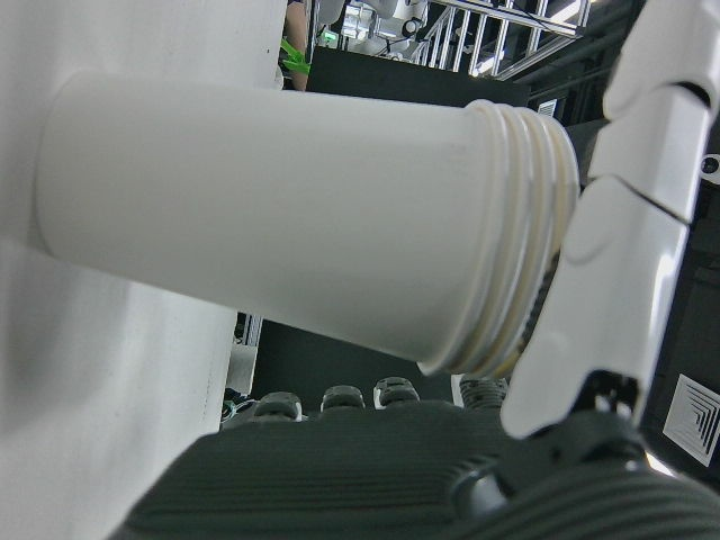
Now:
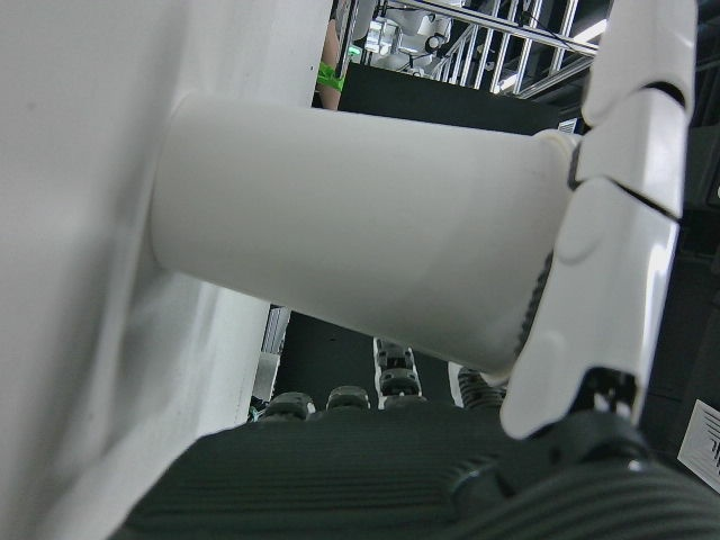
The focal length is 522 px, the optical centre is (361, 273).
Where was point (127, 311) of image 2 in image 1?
[16, 310]
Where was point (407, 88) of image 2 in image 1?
[375, 71]
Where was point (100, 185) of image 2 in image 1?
out of view
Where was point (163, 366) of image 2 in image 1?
[84, 366]
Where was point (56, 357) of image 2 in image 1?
out of view
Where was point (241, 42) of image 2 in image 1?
[155, 18]
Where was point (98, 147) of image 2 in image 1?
out of view
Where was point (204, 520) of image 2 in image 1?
on the gripper
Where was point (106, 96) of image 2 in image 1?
out of view
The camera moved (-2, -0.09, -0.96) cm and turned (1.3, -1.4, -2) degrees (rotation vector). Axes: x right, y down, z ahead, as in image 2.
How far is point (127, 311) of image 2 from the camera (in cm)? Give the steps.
Match in image 1: (16, 310)
Lens distortion: small
Corrected for the turn = (16, 310) rotated by (-1.3, 1.4, 2) degrees = (32, 310)
Shift in x = 32 - 127 = -95 px
Pixels from centre = 32 - 361 = -329 px
Depth = (focal length * move right - pixels from centre * move ahead) / shift = (522 * (-2) - (-329) * (-0.96)) / (-95) = (-1044 - 315.84) / (-95) = -1359.84 / (-95) = 14.3 cm
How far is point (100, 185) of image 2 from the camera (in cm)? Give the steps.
Match in image 1: out of view, so can't triangulate
Estimated depth ~ 10.9 cm
